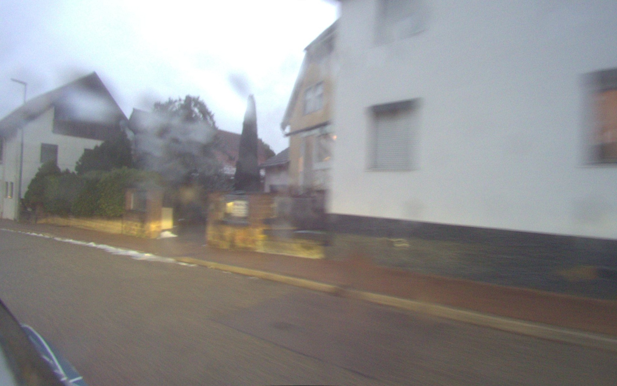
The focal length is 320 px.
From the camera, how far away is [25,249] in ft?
33.3

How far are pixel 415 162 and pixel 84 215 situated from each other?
14.7 meters

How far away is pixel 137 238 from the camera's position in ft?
39.6

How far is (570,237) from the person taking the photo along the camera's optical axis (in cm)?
455

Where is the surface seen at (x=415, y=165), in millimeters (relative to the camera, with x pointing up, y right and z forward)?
(474, 2094, 6013)

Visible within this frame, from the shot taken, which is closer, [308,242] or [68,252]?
[308,242]

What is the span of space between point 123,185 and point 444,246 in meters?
11.9

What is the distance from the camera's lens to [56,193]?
16.5 metres

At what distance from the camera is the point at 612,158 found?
14.8 feet

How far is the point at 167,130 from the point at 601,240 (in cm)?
1812

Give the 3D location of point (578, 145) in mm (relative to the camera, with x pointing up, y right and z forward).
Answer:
(638, 3867, 4517)

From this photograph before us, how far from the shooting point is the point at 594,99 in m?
4.43

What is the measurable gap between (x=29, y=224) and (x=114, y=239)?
34.8 feet

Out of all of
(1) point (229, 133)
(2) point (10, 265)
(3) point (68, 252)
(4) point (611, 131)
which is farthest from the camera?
(1) point (229, 133)

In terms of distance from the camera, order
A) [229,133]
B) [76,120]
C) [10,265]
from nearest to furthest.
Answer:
[10,265] → [76,120] → [229,133]

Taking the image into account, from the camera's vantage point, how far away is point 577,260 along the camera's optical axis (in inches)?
176

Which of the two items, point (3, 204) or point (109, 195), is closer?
point (109, 195)

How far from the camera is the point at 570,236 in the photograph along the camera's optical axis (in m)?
4.51

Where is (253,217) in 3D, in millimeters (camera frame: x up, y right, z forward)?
(-669, -1344, 8589)

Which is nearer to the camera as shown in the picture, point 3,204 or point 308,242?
point 308,242

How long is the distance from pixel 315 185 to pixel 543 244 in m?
7.96

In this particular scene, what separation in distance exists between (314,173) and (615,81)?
8.71 meters

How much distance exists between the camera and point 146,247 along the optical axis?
33.3 ft
